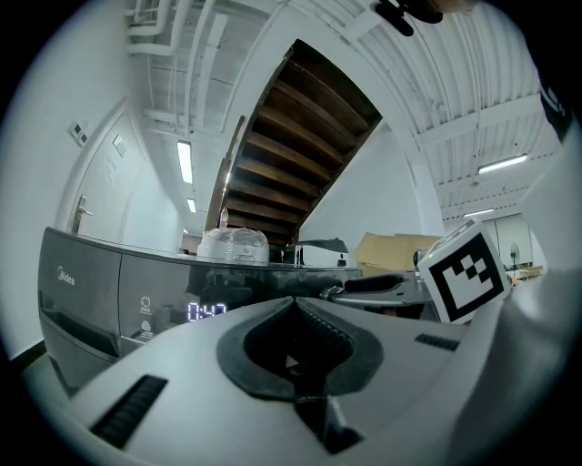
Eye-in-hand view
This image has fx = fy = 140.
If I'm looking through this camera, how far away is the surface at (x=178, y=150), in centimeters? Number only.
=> 148.0
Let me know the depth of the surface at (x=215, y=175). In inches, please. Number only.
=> 100.7
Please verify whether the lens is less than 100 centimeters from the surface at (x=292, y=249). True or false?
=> false
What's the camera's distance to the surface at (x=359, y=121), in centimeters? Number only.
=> 121.7
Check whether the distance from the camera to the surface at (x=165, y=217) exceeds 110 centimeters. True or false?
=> true
